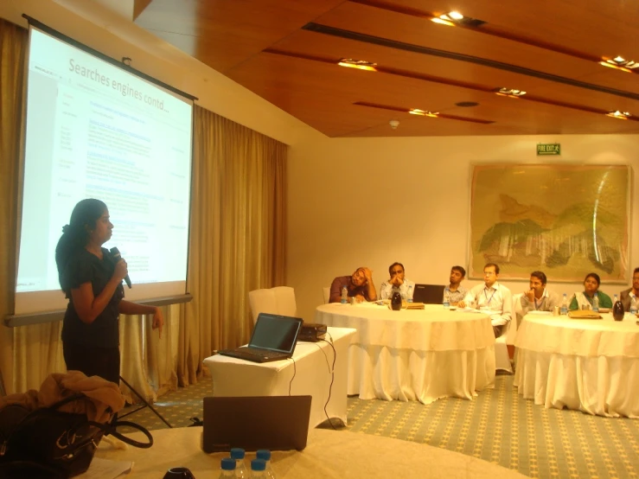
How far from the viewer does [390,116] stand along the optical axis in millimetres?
7062

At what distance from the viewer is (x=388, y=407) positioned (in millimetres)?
5445

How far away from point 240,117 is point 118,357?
16.1 feet

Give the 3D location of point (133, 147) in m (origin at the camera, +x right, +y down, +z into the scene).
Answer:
(-1.58, -0.78, 5.23)

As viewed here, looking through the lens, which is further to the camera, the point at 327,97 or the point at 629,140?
the point at 629,140

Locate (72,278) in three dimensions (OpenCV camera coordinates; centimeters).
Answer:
(-120, 19, 299)

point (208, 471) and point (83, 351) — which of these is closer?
point (208, 471)

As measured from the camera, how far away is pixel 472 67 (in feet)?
16.2

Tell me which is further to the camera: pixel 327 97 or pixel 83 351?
pixel 327 97

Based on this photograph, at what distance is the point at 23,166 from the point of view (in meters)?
4.11

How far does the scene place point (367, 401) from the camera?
5.64m

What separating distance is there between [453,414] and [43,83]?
162 inches

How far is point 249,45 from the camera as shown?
14.7 ft

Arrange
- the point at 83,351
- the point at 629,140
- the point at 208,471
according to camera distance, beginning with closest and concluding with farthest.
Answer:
1. the point at 208,471
2. the point at 83,351
3. the point at 629,140

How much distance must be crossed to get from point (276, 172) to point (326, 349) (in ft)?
16.9

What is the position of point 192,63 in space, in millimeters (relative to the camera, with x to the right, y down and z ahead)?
(-1290, -1786, 6254)

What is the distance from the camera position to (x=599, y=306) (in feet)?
24.1

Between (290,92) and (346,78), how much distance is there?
2.51 feet

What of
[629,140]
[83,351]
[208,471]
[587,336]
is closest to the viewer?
[208,471]

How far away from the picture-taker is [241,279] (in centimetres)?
784

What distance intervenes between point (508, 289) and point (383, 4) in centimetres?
471

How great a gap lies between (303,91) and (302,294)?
13.5ft

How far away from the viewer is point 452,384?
5.83m
